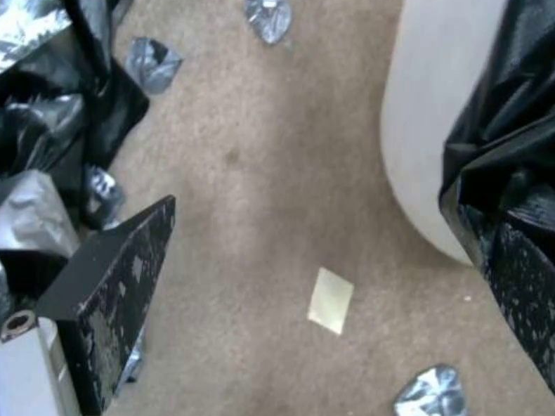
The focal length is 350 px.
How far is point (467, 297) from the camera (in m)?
0.34
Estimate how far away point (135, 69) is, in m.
0.41
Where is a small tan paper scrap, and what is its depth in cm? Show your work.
Position in the image: (331, 290)
Opposite edges: (311, 296), (348, 306)
Apparent span = sqrt((348 - 311)^2 + (306 - 296)^2) = 38 px
Real span ≈ 3.7 cm
Distance = focal length * real span / apparent span = 350 * 3.7 / 38 = 34.1 cm
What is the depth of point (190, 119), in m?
0.39
